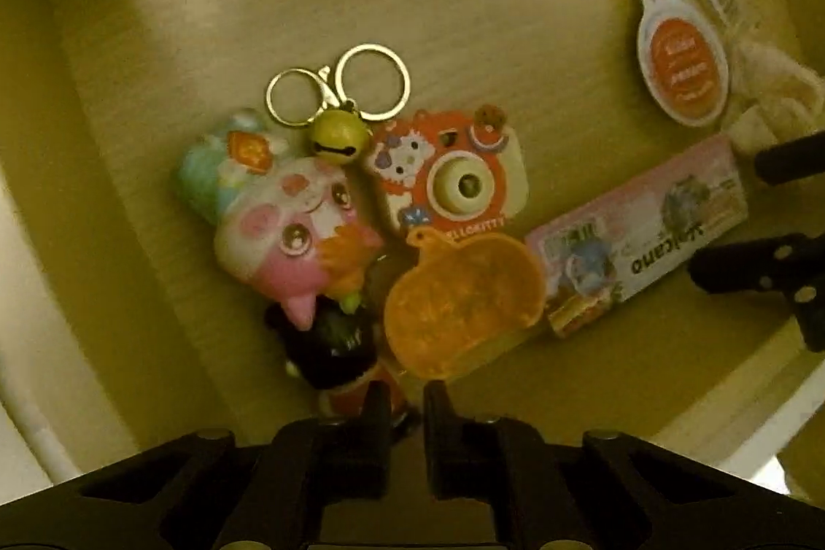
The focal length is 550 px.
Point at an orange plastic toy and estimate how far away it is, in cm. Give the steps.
Location: (470, 291)
Edge pixels: (459, 360), (470, 237)
Apparent size = sqrt((470 - 459)**2 + (360 - 237)**2) = 123 px
Physical size ~ 4.7 cm
Distance from the camera = focal length * physical size / apparent size = 550 * 4.7 / 123 = 21.0 cm
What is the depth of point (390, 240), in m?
0.209
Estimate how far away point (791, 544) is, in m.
0.052
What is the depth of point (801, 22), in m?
0.261
